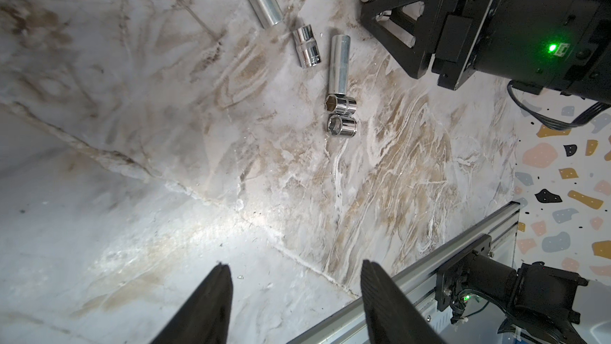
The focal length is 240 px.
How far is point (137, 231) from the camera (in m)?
0.146
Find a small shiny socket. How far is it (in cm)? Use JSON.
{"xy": [342, 126], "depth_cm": 20.9}
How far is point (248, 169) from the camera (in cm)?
18.2
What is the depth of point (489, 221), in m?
0.476
